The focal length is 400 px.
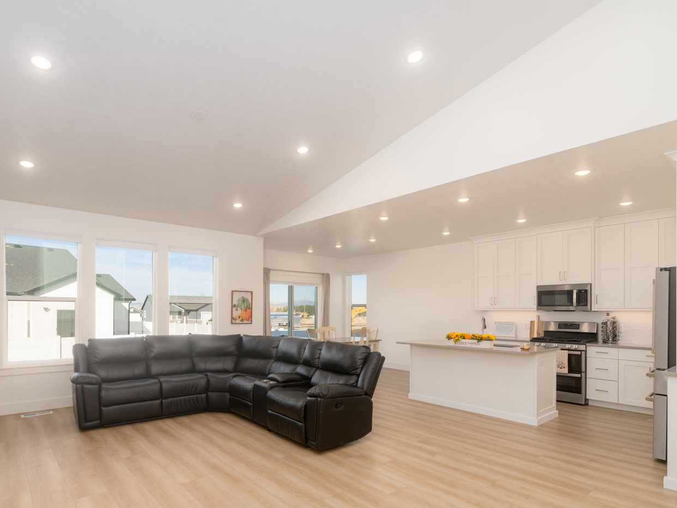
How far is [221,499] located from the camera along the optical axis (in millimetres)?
2674

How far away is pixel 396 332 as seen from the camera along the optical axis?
913cm

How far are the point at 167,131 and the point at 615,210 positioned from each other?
5612 millimetres

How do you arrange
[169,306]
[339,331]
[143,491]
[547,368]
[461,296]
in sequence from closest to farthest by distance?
1. [143,491]
2. [547,368]
3. [169,306]
4. [461,296]
5. [339,331]

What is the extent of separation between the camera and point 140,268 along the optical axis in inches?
238

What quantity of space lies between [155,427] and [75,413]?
1037mm

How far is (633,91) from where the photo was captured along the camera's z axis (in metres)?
3.24

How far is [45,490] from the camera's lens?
8.84 feet

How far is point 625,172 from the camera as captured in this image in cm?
411

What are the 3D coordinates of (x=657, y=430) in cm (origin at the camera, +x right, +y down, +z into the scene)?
(285, 163, 377)

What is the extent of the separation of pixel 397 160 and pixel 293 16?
2119 mm

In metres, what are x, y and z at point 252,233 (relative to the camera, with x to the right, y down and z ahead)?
(-1.61, -0.34, 7.27)

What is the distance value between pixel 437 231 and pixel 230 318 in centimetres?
387

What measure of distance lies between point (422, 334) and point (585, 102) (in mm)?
5925

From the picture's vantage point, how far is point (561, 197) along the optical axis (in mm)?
4898

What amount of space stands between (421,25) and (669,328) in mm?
3478

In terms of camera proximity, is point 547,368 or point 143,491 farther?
point 547,368

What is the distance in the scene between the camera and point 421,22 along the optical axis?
3273 mm

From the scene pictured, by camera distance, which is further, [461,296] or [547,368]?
[461,296]

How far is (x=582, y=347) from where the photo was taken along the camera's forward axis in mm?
6013

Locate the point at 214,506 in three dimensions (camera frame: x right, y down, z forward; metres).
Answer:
(-0.86, 1.73, 2.57)

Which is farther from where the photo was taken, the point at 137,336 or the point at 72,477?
the point at 137,336

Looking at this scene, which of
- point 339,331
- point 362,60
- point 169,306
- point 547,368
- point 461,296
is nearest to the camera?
point 362,60
